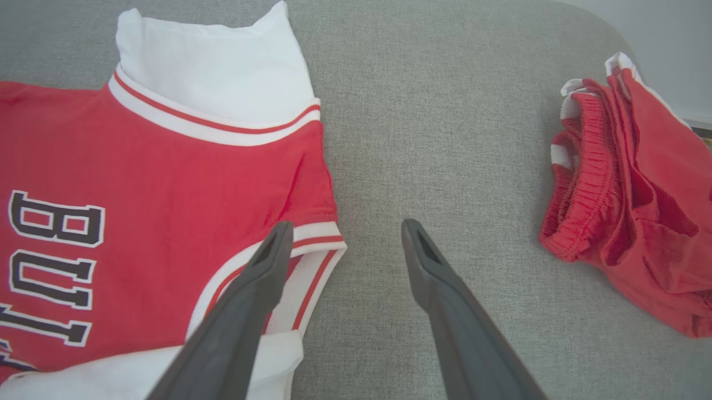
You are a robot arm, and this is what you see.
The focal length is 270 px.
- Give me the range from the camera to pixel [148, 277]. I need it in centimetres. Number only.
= 15.1
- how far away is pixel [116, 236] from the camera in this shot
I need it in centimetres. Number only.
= 15.6
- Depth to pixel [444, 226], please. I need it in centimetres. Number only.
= 17.9
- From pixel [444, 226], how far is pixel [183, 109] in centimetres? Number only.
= 18.0
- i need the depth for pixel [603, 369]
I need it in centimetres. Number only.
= 16.6
